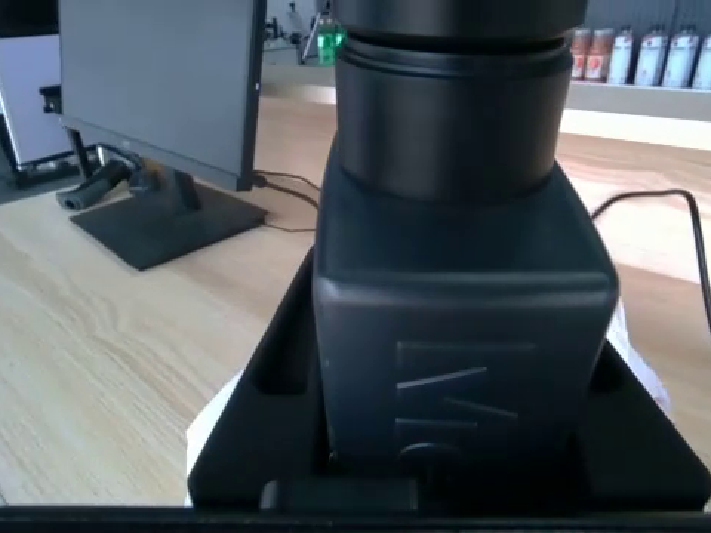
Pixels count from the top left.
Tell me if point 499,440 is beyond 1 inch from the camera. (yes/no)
yes
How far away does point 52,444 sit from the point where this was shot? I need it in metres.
approx. 0.356 metres
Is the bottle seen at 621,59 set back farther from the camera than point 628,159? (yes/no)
yes
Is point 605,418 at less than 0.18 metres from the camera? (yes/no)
yes
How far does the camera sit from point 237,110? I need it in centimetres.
approx. 45.4 centimetres
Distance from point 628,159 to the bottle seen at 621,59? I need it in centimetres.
approx. 126.7 centimetres
